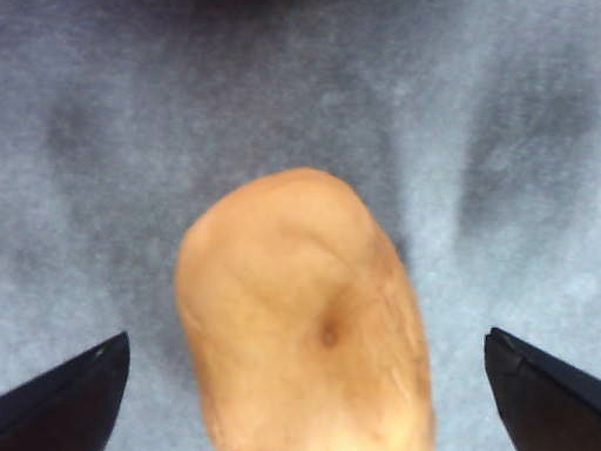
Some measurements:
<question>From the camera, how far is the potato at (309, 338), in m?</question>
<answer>That's 0.111 m.</answer>
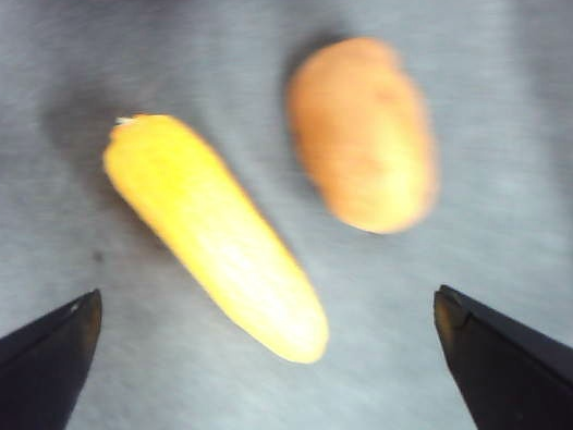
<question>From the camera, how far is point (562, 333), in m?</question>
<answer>That's 0.318 m.</answer>
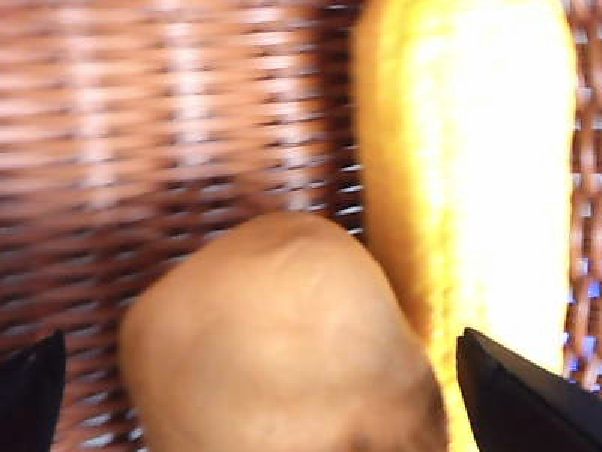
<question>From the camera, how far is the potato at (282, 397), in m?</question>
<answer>That's 0.119 m.</answer>
